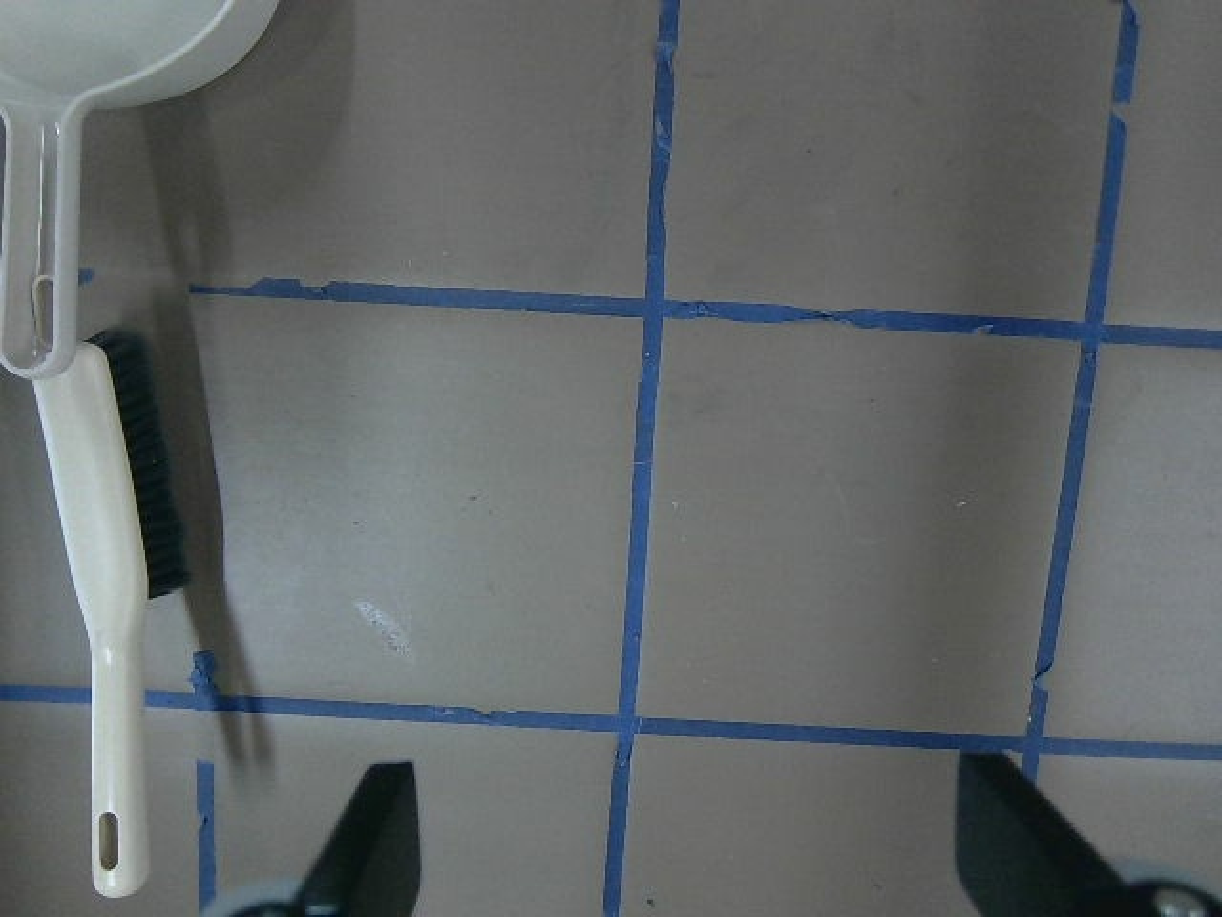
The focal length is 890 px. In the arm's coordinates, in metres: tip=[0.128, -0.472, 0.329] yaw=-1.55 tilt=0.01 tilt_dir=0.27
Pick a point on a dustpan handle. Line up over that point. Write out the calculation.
Dustpan handle: pixel (41, 234)
Where the gripper would land: (640, 503)
Gap right in the picture ≈ -0.271 m
Gap up in the picture ≈ 0.142 m
Picture right, in the arm's axes = (cos(yaw), sin(yaw)) = (cos(-1.55), sin(-1.55)) = (0.021, -1.000)
Picture up, in the arm's axes = (-sin(yaw), cos(yaw)) = (1.000, 0.021)
Move = gap right × picture right + gap up × picture up = -0.271 × (0.021, -1.000) + 0.142 × (1.000, 0.021) = (0.136, 0.274) m
Target = tip + move = (0.128, -0.472) + (0.136, 0.274) = (0.264, -0.198) m
Length of the move = √(0.136² + 0.274²) = 0.306 m
Lined up before the move (within 0.02 m)? 0.306 ≥ 0.02, so no
